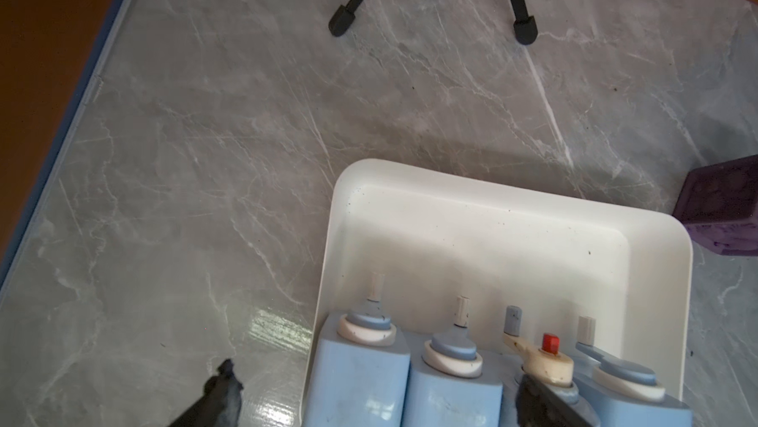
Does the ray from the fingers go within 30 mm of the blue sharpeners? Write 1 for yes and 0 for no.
0
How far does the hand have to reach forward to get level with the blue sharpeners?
Along the tool axis, the blue sharpeners sits beyond the tool tip by 35 mm.
